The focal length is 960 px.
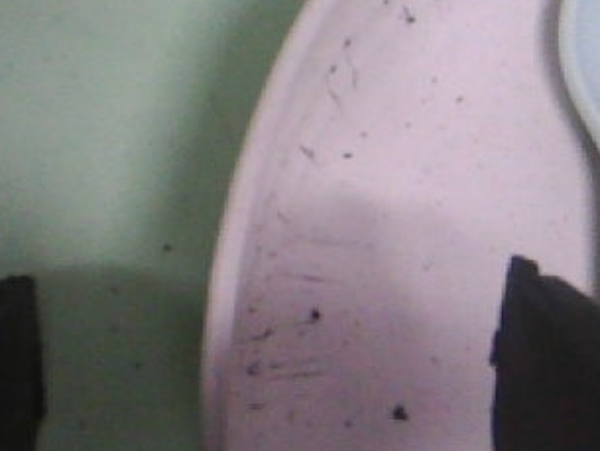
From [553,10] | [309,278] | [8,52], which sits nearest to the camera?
[8,52]

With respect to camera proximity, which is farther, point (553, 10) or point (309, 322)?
point (553, 10)

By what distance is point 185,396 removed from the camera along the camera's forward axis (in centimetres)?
14.2

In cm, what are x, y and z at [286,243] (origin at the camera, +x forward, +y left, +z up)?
(15.1, 0.2, -0.3)

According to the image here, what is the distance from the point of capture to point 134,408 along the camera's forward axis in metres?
0.138

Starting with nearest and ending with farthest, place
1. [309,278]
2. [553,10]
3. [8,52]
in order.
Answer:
[8,52] → [309,278] → [553,10]

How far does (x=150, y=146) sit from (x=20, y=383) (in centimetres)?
4.4

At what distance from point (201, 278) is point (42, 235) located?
25mm

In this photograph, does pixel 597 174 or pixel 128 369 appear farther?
pixel 597 174

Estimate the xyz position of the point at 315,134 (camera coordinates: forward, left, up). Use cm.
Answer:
(15.5, -0.3, 1.5)

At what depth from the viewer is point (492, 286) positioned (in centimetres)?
17.5

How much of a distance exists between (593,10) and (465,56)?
0.027 meters

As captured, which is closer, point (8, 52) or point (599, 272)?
point (8, 52)

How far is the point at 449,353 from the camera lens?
0.553 feet

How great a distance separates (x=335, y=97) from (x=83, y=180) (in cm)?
4.5

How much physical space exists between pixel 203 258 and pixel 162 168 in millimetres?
15

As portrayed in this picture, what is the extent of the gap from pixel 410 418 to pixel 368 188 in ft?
0.124

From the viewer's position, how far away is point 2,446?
0.354 feet

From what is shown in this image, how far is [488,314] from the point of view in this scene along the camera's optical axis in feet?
0.571

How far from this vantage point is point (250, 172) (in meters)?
0.128

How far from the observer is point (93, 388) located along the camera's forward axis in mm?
135

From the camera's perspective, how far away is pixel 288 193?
15.2 cm

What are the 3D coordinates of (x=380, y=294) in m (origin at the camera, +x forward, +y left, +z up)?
(0.162, -0.013, -0.011)
